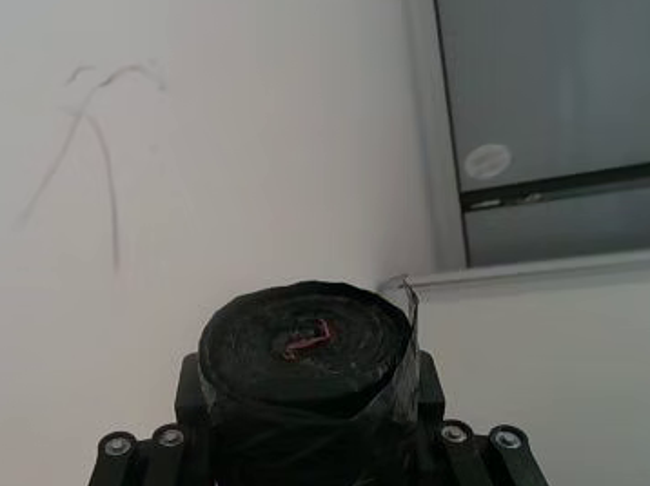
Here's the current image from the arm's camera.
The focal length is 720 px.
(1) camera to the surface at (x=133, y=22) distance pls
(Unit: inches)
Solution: Roughly 19.9 in.
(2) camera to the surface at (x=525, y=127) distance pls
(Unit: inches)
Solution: Roughly 46.8 in.
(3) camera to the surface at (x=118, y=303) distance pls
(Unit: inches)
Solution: Roughly 19.3 in.
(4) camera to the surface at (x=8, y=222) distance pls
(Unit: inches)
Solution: Roughly 15.9 in.
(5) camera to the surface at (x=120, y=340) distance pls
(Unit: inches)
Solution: Roughly 19.3 in.
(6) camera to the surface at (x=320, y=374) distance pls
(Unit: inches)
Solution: Roughly 5.7 in.
